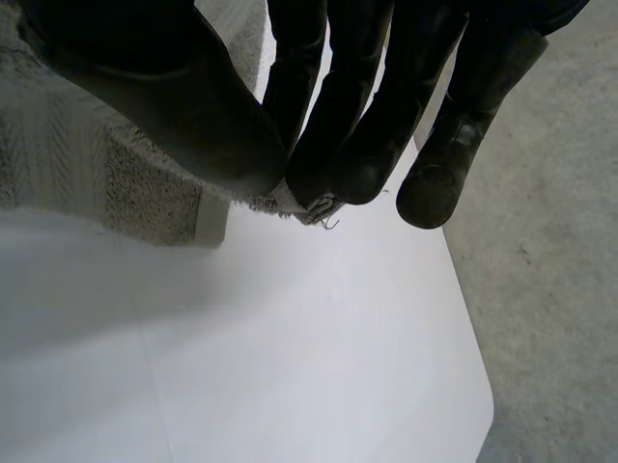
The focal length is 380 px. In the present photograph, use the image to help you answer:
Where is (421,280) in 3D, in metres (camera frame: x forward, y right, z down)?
(0.513, 0.156, 0.070)

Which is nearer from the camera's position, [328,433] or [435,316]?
[328,433]

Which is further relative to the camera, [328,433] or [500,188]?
[500,188]

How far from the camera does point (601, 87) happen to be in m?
0.500

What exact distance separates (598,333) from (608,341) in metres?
0.015

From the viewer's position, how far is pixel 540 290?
56.4cm

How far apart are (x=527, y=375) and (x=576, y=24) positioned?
510 millimetres

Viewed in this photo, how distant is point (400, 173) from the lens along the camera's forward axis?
1.865 feet

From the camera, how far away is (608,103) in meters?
0.496

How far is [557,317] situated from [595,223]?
0.146 meters

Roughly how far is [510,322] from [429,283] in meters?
0.177

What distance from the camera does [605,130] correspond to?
1.642 ft

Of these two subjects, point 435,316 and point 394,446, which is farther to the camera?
point 435,316

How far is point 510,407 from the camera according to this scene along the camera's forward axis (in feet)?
1.978

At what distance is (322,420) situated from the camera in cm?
29.6

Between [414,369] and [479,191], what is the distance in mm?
319

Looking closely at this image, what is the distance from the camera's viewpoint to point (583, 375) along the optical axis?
54.0 centimetres

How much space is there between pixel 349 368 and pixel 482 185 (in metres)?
0.404

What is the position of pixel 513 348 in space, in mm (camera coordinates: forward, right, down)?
(594, 327, 190)

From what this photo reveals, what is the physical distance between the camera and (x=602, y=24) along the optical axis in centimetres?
49.4

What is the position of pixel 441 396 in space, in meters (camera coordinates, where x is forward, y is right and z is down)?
(0.461, 0.166, 0.206)
